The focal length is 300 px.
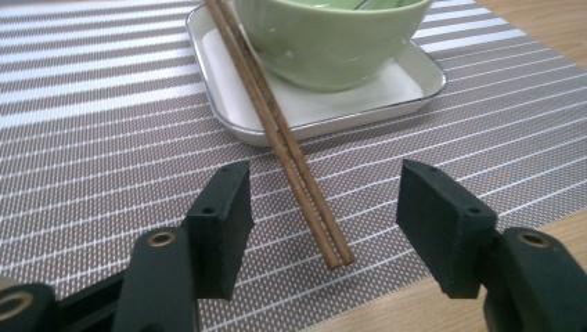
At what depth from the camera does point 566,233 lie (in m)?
0.15

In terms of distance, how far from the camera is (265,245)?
0.14m

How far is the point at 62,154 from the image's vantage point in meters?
0.16

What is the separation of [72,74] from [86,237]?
12.9 centimetres

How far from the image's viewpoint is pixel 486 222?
0.07 m

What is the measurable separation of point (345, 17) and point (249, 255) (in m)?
0.12

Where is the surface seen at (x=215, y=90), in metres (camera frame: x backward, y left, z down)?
(-0.189, 0.049, -0.048)

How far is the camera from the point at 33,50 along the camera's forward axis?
0.702 ft

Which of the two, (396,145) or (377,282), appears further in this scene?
(396,145)

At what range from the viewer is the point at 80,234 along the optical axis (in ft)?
0.44

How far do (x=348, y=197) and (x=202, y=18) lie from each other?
180mm

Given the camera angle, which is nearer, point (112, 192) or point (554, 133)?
point (112, 192)

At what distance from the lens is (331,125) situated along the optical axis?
169 millimetres

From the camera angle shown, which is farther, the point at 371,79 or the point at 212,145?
the point at 371,79

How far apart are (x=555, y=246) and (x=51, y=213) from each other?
18.5 centimetres

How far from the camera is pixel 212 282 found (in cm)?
7.4

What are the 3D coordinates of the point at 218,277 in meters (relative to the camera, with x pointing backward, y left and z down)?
(-0.074, 0.019, 0.027)
